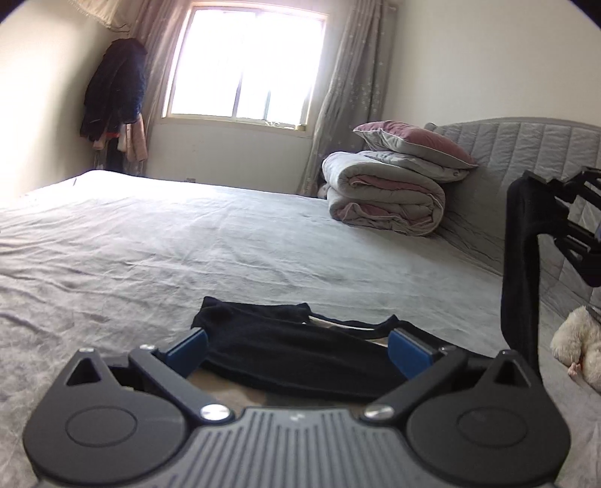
farther one between the surface at (440,237) and the surface at (106,133) = surface at (106,133)
estimated 3D distance, the surface at (304,176) to the surface at (106,133) (centimetres) = 182
more remote of the surface at (288,309) and the surface at (277,183) = surface at (277,183)
the surface at (304,176) camera distance (centimetres) = 240
the surface at (432,121) z distance from camera (centimetres) = 152
real distance the surface at (440,237) to the surface at (432,121) (centimetres) = 94
depth reading for the surface at (351,320) (centimetres) = 41
